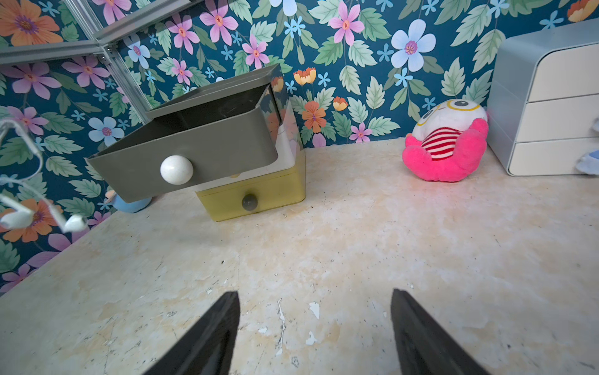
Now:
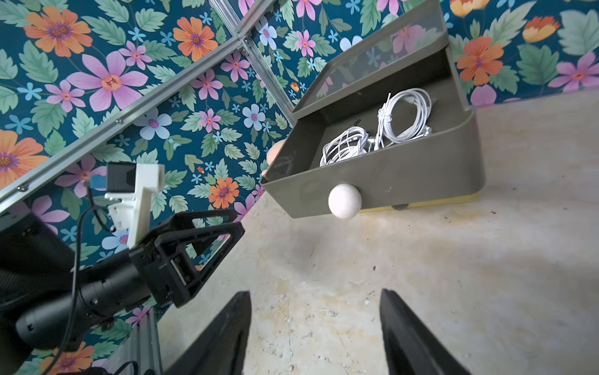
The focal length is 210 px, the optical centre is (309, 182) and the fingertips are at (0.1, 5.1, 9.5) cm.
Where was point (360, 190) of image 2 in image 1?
[192, 162]
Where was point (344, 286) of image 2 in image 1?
[189, 285]
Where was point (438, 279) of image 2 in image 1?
[271, 256]
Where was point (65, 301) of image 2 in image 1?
out of view
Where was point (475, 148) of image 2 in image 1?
[264, 128]
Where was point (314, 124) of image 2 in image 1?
[172, 128]
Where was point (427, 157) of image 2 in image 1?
[236, 132]
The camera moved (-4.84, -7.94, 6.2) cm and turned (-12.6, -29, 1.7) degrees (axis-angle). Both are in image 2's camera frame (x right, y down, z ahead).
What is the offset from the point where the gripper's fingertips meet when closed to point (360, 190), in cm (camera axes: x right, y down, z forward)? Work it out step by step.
In image 1: (192, 162)
Lens distortion: small
Without the rotation = (192, 162) rotated by (12.6, 29, -1.7) degrees = (306, 120)
Disparity in y = 120 - 190 = -70 px
Pixels from centre = 120 - 182 = -62 px
Depth = (focal length × move down - pixels from centre × move ahead) / disparity = (210 × (-7.94) - (-62) × 6.2) / (-70) = (-1667.4 - (-384.4)) / (-70) = -1283 / (-70) = 18.3 cm
Right of the camera = (x - centre x) × depth / focal length = (360 - 309) × 18.3 / 210 = 4.4 cm
Down from the camera = (y - centre y) × depth / focal length = (190 - 182) × 18.3 / 210 = 0.7 cm
Offset = (right, down, depth) - fingertips = (4.4, 0.7, 18.3) - (0.1, 5.1, 9.5) = (4.3, -4.4, 8.8) cm
If I closed now, would that point be between the fingertips? no
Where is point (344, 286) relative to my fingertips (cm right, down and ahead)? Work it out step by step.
In image 1: (189, 285)
Lens distortion: small
Without the rotation = (189, 285) rotated by (12.6, 29, -1.7) degrees = (312, 224)
Disparity in y = 224 - 286 = -62 px
Pixels from centre = 224 - 182 = 42 px
Depth = (focal length × move down - pixels from centre × move ahead) / disparity = (210 × (-7.94) - 42 × 6.2) / (-62) = (-1667.4 - 260.4) / (-62) = -1927.8 / (-62) = 31.1 cm
Right of the camera ≈ 5.2 cm
Down from the camera ≈ 14.3 cm
Offset = (right, down, depth) - fingertips = (5.2, 14.3, 31.1) - (0.1, 5.1, 9.5) = (5.1, 9.2, 21.6) cm
If I closed now, would that point be between the fingertips? no
